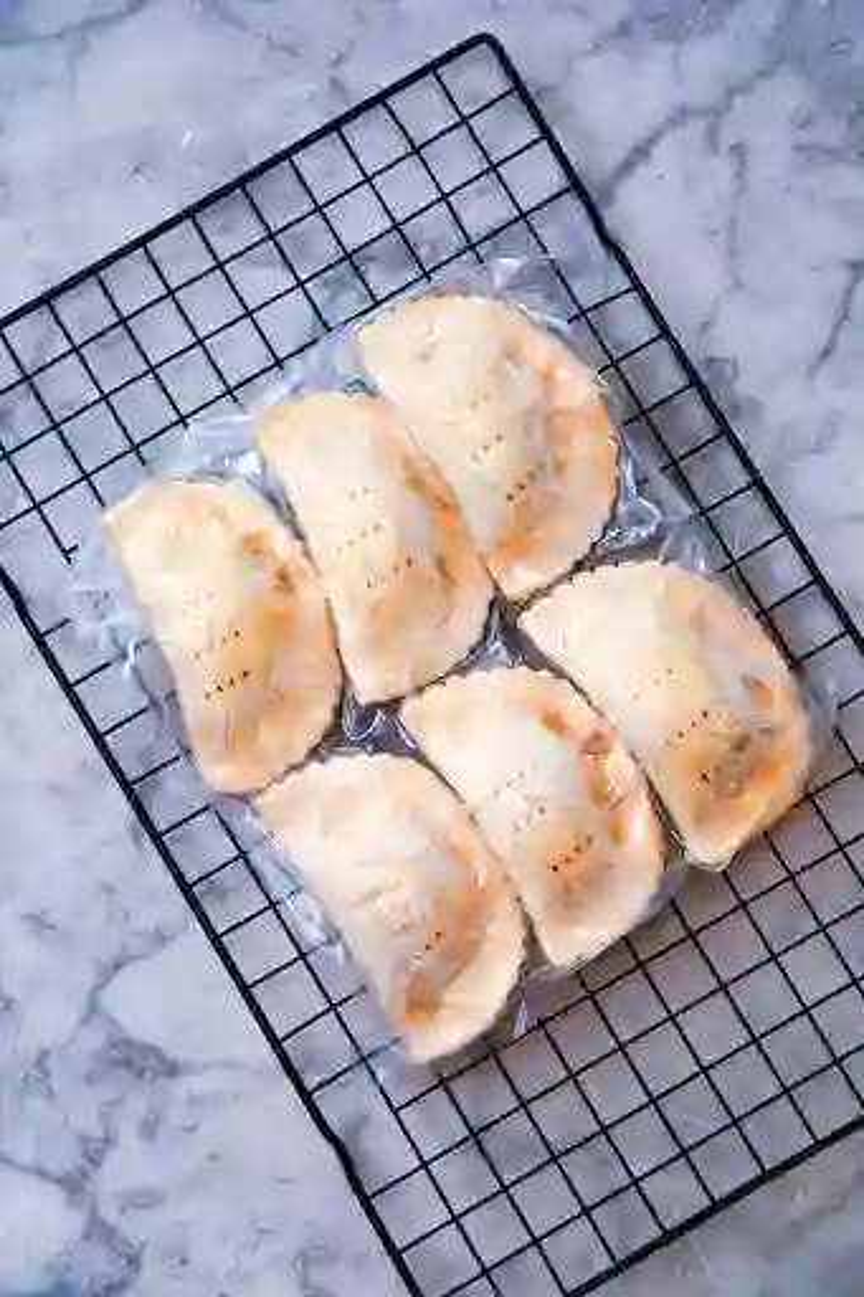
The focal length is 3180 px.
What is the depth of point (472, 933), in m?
1.151
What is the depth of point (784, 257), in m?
1.225
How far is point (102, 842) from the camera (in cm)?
120.8
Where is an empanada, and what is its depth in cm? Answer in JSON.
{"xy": [231, 624], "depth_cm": 115.0}
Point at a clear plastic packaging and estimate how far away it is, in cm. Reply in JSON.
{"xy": [500, 642], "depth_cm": 117.5}
